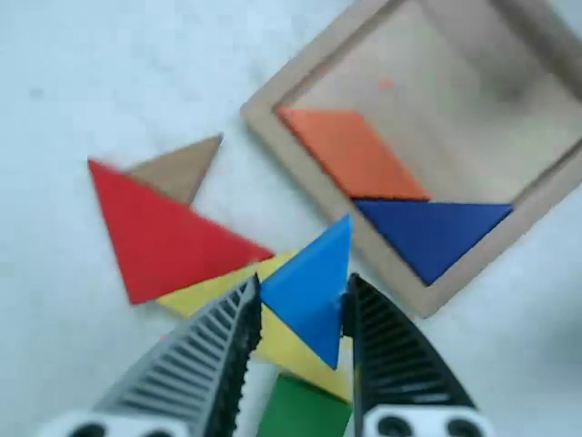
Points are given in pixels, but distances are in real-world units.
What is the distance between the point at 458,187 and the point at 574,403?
105mm

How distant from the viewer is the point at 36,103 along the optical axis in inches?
7.84

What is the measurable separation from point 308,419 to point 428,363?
10.8 centimetres

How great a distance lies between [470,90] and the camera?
179mm

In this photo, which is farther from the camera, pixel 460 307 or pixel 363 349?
pixel 460 307

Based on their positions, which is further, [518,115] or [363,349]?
[518,115]

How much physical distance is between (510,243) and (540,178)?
1.23 inches

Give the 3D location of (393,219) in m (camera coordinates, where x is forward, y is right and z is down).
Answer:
(0.176, 0.044, 0.000)

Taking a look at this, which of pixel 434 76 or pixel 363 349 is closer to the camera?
pixel 363 349

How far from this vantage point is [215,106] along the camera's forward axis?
0.19 m

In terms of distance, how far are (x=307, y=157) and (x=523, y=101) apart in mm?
95

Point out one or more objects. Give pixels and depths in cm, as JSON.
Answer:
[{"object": "tan triangle", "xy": [182, 168], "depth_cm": 18.5}, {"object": "tray", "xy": [300, 73], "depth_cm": 18.4}, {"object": "red triangle", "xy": [155, 227], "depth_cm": 18.3}, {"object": "light blue triangle", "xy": [310, 274], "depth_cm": 11.3}, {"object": "navy triangle", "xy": [433, 233], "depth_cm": 17.5}, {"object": "orange parallelogram", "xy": [351, 155], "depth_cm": 17.8}]

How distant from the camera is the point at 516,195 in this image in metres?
0.18

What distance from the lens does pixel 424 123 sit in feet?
0.59

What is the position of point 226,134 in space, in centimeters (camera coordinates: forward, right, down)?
(18.9, -2.9, -3.9)

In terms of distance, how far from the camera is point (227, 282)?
0.591 feet

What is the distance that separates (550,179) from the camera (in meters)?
0.17

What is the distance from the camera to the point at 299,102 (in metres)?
0.18
